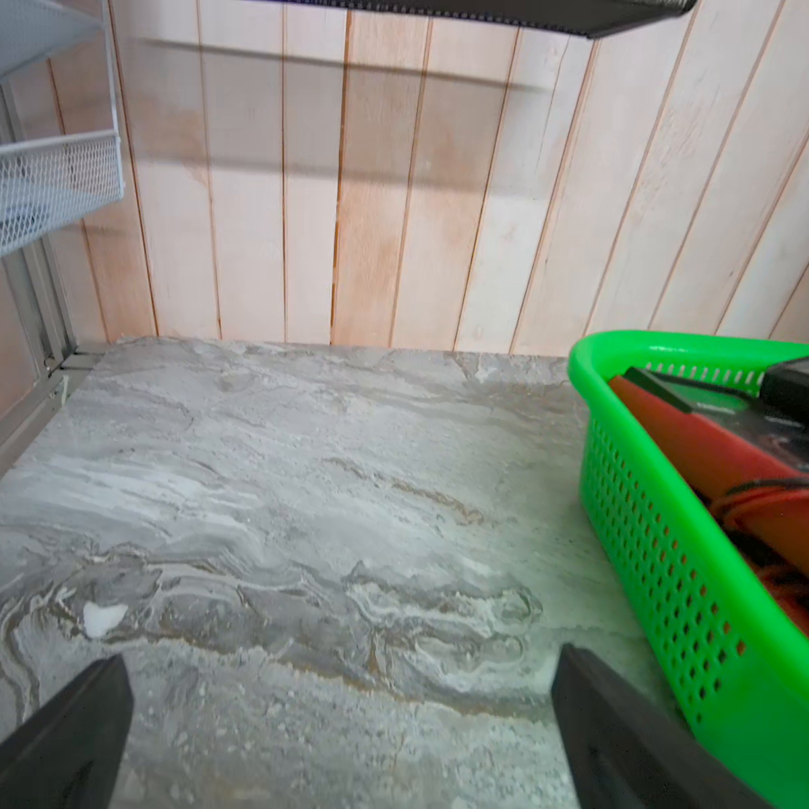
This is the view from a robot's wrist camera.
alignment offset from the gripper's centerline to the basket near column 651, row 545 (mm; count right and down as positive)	+143, +57
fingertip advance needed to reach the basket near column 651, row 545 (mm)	99
